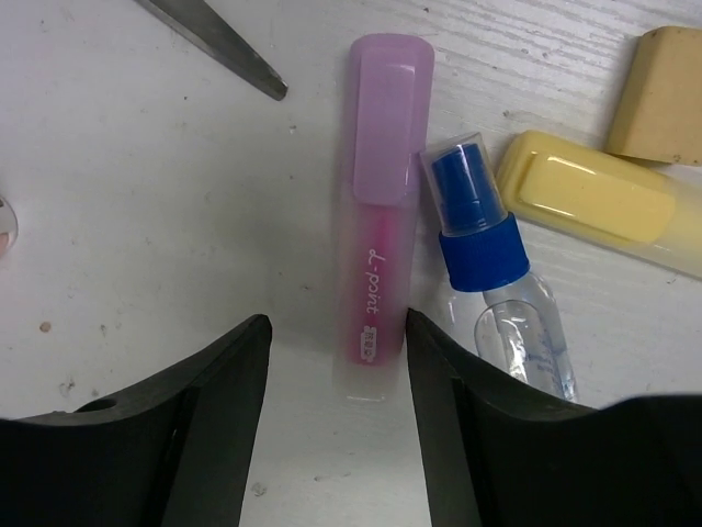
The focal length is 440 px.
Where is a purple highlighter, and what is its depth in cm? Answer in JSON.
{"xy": [391, 71], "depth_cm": 11.7}
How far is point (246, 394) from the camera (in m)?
0.119
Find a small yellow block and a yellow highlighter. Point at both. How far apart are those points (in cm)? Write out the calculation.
Small yellow block: pixel (656, 125), depth ≈ 11.5 cm
Yellow highlighter: pixel (564, 186), depth ≈ 11.8 cm
Difference in the image plane ≈ 2.8 cm
Depth difference = 11.8 - 11.5 = 0.3 cm
Distance = √(difference in the image plane² + depth difference²) = √(2.8² + 0.3²) = 2.8 cm
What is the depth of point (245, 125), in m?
0.136
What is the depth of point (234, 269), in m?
0.152
